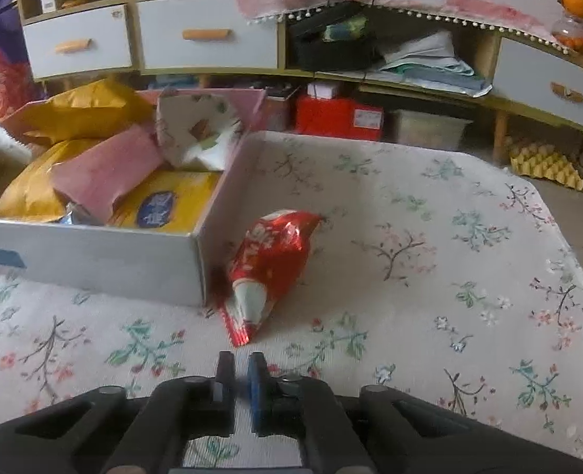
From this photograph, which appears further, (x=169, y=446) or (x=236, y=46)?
(x=236, y=46)

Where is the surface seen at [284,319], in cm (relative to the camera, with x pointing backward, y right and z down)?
(-19.0, -0.3, 4.0)

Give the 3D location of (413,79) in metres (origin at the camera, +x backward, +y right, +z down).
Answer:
(-0.876, 0.308, -0.387)

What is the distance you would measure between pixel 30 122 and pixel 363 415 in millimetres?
275

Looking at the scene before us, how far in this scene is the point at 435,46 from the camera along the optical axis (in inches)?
34.36

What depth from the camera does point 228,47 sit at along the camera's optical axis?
2.938 ft

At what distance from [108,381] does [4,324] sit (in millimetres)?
78

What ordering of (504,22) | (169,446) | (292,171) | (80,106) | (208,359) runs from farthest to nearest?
(504,22) > (292,171) > (80,106) > (208,359) > (169,446)

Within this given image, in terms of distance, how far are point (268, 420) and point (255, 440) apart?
0.061 m

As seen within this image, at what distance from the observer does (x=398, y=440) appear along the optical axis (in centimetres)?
6.5

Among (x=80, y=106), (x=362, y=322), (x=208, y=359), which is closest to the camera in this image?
(x=208, y=359)

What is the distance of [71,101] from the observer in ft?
0.734

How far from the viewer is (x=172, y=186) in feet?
0.739

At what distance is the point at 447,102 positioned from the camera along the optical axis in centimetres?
92.2

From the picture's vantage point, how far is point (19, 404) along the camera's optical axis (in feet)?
0.442

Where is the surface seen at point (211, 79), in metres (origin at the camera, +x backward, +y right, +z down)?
(-0.985, -0.207, -0.430)

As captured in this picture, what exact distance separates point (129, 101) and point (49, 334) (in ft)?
0.521

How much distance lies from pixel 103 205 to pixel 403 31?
0.946 metres

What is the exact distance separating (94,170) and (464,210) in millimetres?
253

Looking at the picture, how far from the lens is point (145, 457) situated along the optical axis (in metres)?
0.056

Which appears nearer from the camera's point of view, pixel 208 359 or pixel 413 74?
pixel 208 359

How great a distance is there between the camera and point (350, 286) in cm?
21.0

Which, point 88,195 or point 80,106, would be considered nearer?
point 88,195
